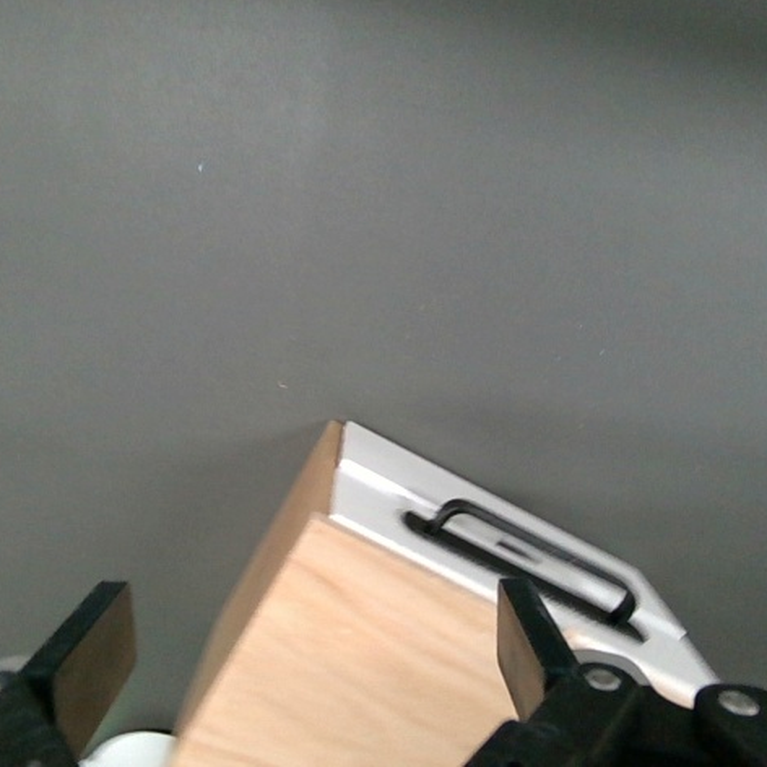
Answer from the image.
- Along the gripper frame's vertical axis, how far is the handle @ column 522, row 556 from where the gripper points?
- For the arm to point straight at the handle @ column 522, row 556, its up/down shift in the gripper's own frame is 3.7 in down.
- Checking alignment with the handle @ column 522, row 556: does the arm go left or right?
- To center on the handle @ column 522, row 556, the arm must translate right.
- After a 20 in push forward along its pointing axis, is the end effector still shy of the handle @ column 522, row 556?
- no
